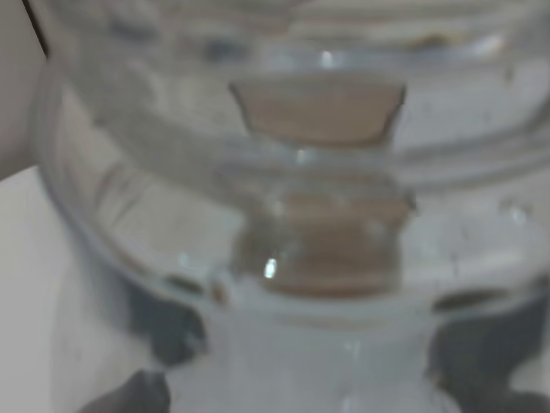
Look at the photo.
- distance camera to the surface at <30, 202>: 11.4 inches.
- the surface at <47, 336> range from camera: 8.8 inches.
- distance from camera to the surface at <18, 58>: 13.4 inches.
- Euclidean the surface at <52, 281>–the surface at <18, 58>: 6.1 inches.
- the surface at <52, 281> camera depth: 9.6 inches.
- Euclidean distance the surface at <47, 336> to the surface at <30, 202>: 3.4 inches.
